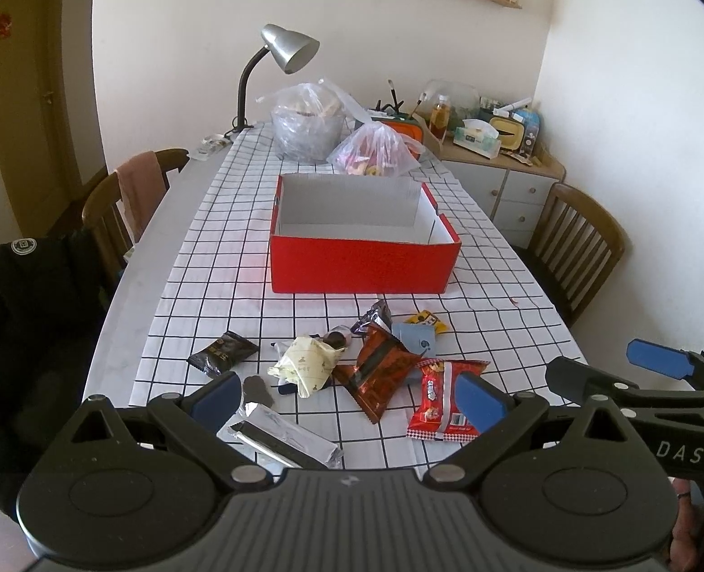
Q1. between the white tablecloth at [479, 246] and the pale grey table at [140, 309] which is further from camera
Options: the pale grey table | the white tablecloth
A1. the white tablecloth

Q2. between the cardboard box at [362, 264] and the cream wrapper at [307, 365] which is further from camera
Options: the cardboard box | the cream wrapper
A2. the cardboard box

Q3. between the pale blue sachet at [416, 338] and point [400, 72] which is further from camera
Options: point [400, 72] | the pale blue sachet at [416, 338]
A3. point [400, 72]

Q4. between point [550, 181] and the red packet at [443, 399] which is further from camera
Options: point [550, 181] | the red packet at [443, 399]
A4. point [550, 181]

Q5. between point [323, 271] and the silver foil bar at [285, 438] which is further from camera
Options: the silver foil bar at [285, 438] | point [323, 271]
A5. point [323, 271]

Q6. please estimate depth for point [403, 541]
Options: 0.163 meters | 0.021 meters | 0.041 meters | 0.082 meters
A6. 0.041 meters

